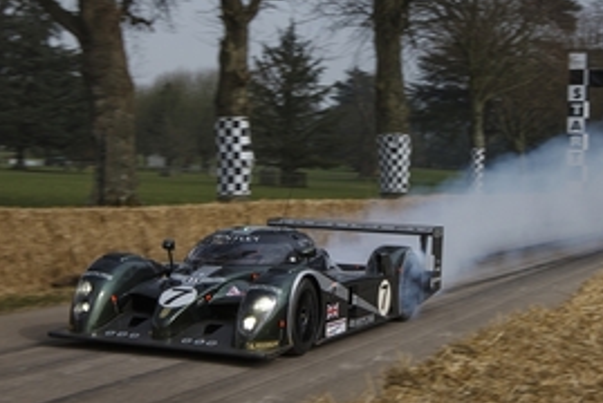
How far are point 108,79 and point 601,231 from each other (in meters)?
17.5

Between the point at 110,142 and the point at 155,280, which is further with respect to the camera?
the point at 110,142

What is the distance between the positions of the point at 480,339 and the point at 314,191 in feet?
169

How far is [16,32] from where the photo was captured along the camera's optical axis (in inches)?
2437

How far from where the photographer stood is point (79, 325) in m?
11.2

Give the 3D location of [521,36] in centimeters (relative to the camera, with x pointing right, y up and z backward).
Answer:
(992, 744, -4956)

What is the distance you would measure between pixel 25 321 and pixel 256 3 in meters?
15.5

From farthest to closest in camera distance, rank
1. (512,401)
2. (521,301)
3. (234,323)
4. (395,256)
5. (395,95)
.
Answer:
(395,95), (521,301), (395,256), (234,323), (512,401)

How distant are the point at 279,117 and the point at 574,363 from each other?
63.3 m

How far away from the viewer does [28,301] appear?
1530cm

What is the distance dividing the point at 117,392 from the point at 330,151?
60307 millimetres

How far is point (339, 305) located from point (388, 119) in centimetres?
2234

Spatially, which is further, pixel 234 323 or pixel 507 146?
pixel 507 146

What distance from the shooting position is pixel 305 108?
228 ft

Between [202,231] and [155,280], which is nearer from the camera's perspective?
[155,280]

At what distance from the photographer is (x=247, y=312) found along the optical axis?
10.5 metres

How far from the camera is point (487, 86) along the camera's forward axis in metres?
49.6

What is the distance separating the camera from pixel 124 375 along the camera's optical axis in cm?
998

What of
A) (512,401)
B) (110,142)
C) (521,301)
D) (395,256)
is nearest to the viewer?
(512,401)

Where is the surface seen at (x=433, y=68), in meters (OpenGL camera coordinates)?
(7.42, 7.48, -61.84)

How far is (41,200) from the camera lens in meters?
34.1

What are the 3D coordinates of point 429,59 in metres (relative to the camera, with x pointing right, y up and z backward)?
(6.41, 7.14, -55.30)

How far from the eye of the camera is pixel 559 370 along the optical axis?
617 centimetres
